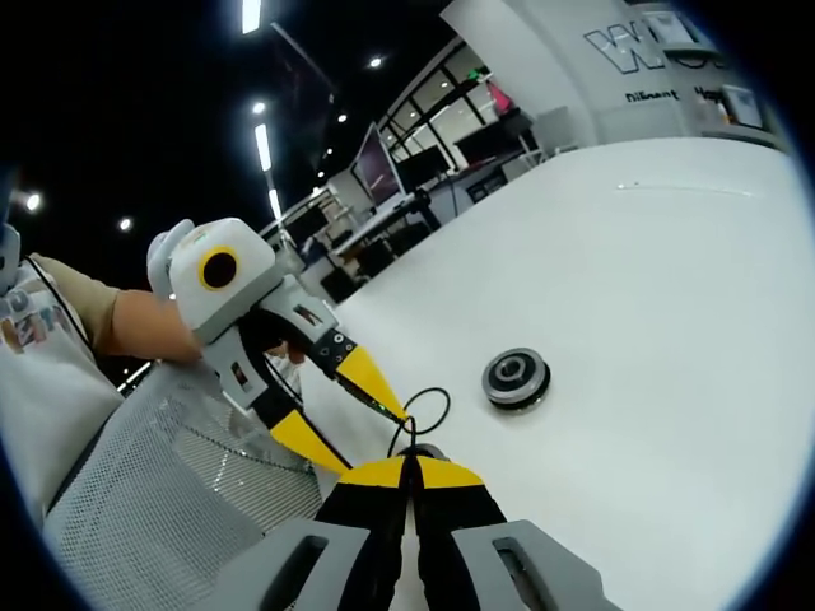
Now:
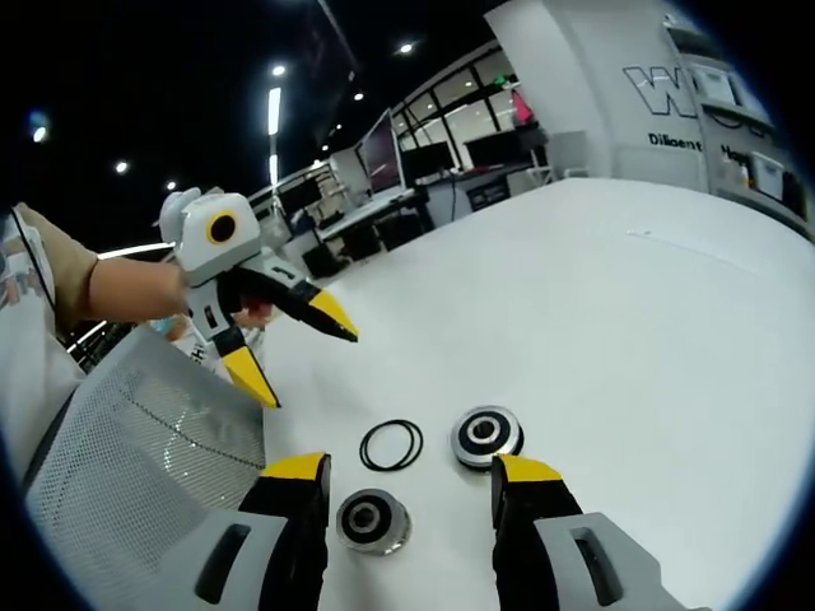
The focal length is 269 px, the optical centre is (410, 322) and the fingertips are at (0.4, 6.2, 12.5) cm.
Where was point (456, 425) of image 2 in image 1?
[485, 371]
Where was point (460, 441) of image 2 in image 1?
[490, 382]
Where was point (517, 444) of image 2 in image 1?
[544, 379]
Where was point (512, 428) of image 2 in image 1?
[537, 364]
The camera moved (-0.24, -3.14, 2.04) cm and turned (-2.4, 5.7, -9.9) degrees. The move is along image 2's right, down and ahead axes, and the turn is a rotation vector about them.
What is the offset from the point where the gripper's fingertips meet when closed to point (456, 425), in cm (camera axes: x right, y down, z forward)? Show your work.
Match in image 1: (485, 371)
Lens distortion: small
Without the rotation = (485, 371) rotated by (2.4, -5.7, 9.9) degrees = (448, 368)
Disparity in y = 368 − 425 = -57 px
Pixels from centre = 368 − 322 = 46 px
Depth = (focal length × move down − pixels from centre × move ahead) ÷ disparity = (269 × (-3.14) − 46 × 2.04) ÷ (-57) = (-844.66 − 93.84) ÷ (-57) = -938.5 ÷ (-57) = 16.5 cm
Right of the camera ≈ 3.0 cm
Down from the camera ≈ 6.8 cm
Offset = (right, down, depth) − fingertips = (3.0, 6.8, 16.5) − (0.4, 6.2, 12.5) = (2.6, 0.6, 4.0) cm
Between the fingers? no
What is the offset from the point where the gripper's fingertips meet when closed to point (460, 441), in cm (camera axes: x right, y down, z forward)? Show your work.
Match in image 1: (490, 382)
Lens distortion: too large to triangulate
Estimated depth ≈ 14.6 cm
Right of the camera ≈ 2.9 cm
Down from the camera ≈ 7.0 cm
Offset = (right, down, depth) − fingertips = (2.9, 7.0, 14.6) − (0.4, 6.2, 12.5) = (2.5, 0.8, 2.1) cm
Between the fingers? no
